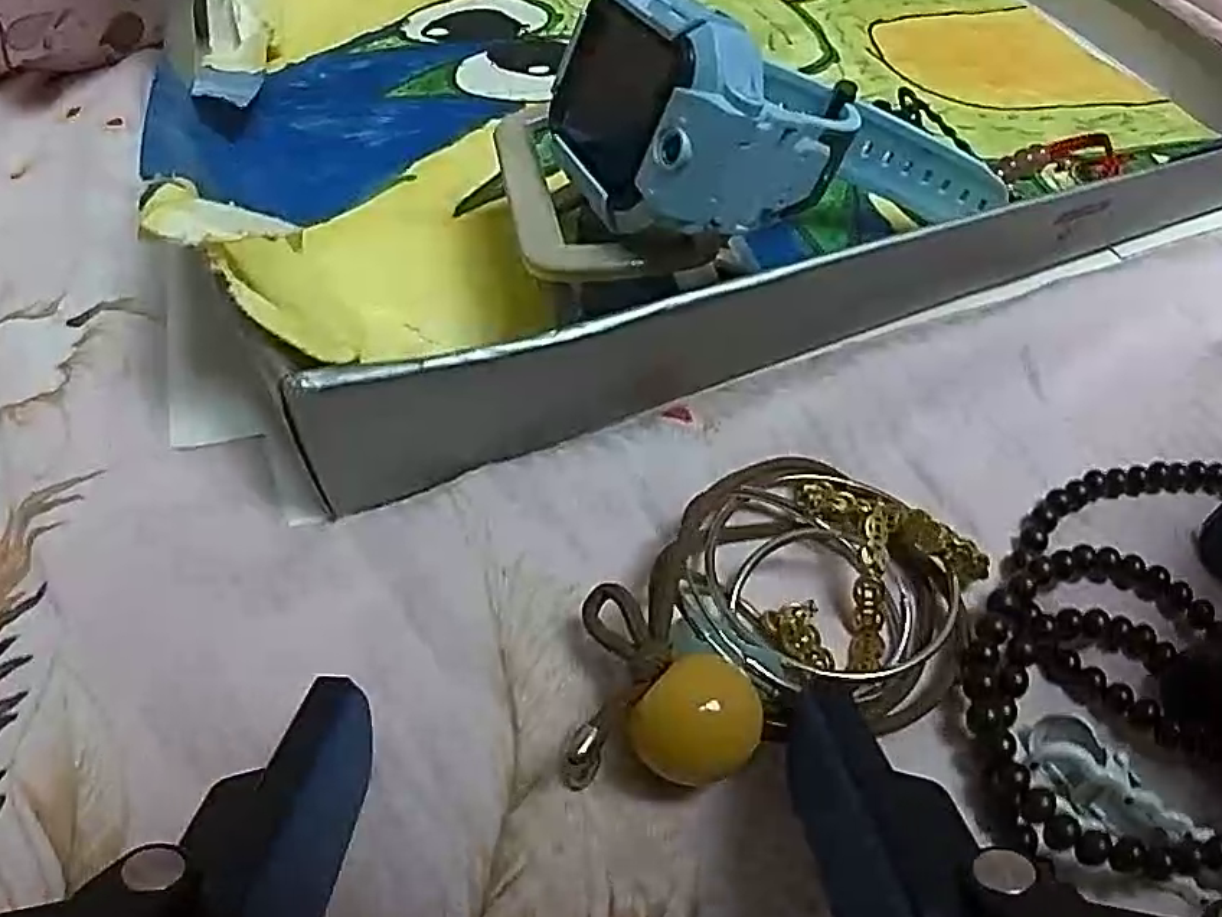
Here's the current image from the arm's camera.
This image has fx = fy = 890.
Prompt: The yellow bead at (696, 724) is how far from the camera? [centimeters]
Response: 11.3 cm.

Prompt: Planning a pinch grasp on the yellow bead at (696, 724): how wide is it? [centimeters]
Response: 1.8 cm.

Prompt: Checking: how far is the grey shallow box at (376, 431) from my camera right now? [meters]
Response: 0.141 m.

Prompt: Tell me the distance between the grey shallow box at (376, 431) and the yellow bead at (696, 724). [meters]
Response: 0.069 m.

